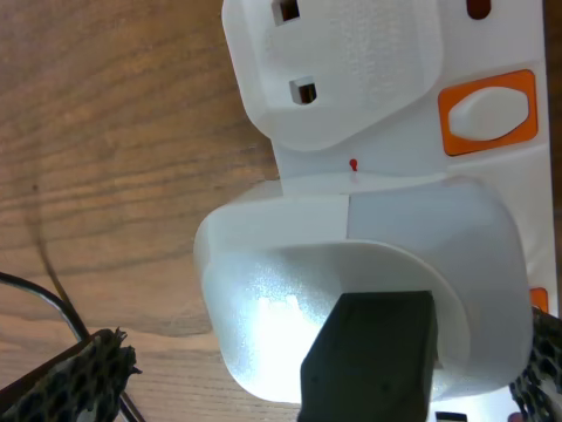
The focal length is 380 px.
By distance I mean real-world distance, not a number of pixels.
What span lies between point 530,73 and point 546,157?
0.02 meters

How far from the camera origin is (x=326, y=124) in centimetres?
9.0

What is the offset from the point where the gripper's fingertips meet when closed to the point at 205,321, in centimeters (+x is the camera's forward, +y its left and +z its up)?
(7.1, 3.7, -1.3)

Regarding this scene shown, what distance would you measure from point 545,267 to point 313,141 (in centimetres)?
6.6

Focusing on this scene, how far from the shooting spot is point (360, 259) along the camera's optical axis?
66 millimetres

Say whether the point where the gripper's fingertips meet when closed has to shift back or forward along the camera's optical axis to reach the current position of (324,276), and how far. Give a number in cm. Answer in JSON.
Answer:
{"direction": "back", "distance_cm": 2.5}

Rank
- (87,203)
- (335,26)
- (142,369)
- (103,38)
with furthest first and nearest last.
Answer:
1. (142,369)
2. (87,203)
3. (103,38)
4. (335,26)

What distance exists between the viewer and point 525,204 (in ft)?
0.28

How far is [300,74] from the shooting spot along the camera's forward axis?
0.09 m

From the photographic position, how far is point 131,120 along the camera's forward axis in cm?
14.6

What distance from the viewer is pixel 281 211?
0.08m

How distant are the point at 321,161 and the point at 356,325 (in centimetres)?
4.7

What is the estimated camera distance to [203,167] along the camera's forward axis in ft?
0.46

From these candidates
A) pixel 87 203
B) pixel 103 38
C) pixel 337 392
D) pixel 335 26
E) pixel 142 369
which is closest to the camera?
pixel 337 392

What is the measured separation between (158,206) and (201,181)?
0.081 feet

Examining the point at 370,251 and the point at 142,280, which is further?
the point at 142,280

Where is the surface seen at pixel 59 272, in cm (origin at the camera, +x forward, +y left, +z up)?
(19.1, 10.9, -3.0)

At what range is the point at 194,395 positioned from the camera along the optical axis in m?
0.19

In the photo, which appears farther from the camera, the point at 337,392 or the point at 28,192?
the point at 28,192

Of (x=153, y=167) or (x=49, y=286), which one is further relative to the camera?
(x=49, y=286)

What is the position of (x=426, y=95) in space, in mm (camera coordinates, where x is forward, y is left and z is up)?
(81, -32, 25)

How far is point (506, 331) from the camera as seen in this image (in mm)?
62

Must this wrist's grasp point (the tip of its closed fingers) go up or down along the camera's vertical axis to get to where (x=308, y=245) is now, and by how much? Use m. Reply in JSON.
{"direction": "up", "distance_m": 0.028}

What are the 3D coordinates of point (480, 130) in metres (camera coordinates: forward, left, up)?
(0.082, -0.044, 0.018)

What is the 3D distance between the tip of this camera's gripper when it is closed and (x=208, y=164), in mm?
74

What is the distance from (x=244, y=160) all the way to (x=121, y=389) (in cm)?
7.8

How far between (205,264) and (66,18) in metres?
0.12
